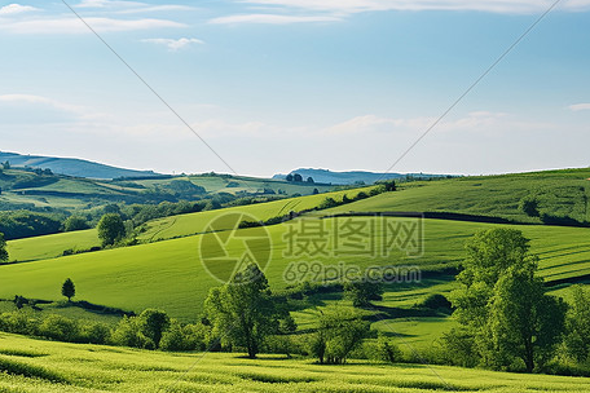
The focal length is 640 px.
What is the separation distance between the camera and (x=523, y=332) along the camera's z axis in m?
56.2

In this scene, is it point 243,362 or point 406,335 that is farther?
point 406,335

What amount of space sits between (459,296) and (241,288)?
22.6m

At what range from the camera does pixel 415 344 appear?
6802 cm

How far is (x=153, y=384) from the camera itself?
2826cm

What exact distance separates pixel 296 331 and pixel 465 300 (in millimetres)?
18866

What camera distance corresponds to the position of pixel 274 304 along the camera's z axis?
210ft

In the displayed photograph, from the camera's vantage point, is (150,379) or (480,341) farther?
(480,341)

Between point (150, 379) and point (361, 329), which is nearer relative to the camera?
point (150, 379)

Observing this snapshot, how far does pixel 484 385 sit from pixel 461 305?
29.8 metres

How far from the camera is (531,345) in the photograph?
57.1 m

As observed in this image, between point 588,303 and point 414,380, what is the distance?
39892 mm

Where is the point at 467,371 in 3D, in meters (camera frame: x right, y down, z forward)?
(12.89, 13.15, 46.73)

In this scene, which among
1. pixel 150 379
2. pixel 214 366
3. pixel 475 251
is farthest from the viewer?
pixel 475 251

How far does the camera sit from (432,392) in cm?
3189

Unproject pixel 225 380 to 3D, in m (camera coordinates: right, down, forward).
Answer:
(-3.57, 9.59, 32.63)

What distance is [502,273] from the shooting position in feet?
202

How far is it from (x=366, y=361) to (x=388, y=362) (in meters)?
1.92

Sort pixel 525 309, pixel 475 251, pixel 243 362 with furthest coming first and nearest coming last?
pixel 475 251 → pixel 525 309 → pixel 243 362

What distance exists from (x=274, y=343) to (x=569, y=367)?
27.2 meters

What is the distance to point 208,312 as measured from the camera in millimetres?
62017

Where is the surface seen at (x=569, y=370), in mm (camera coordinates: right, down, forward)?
(24418, 15529, 55403)

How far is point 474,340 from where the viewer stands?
60.5 meters
